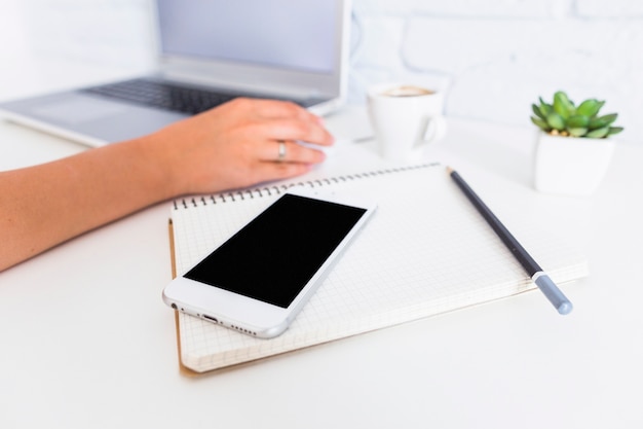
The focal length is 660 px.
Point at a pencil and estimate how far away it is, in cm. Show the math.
Pixel: (516, 248)
Endpoints: (447, 167), (569, 312)
Size in the image = sqrt((569 - 447)^2 + (312 - 167)^2) = 189 px
Actual size: about 9.7 cm
Distance = focal length * actual size / size in the image = 660 * 9.7 / 189 = 33.9 cm
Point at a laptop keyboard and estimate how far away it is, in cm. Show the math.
Pixel: (162, 96)
Endpoints: (82, 90), (236, 96)
Size in the image = sqrt((236 - 82)^2 + (96 - 90)^2) = 154 px
Actual size: about 15.8 cm
Distance = focal length * actual size / size in the image = 660 * 15.8 / 154 = 67.7 cm
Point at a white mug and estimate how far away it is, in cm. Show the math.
Pixel: (405, 118)
Endpoints: (377, 84), (425, 145)
Size in the image = sqrt((425 - 377)^2 + (145 - 84)^2) = 78 px
Actual size: about 5.9 cm
Distance = focal length * actual size / size in the image = 660 * 5.9 / 78 = 49.9 cm
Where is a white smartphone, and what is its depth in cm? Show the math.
Pixel: (270, 263)
Endpoints: (194, 315), (371, 202)
Size in the image = sqrt((371 - 194)^2 + (315 - 202)^2) = 210 px
Actual size: about 10.9 cm
Distance = focal length * actual size / size in the image = 660 * 10.9 / 210 = 34.3 cm
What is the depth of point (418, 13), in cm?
62.1
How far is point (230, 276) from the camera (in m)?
0.333
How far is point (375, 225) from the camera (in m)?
0.387
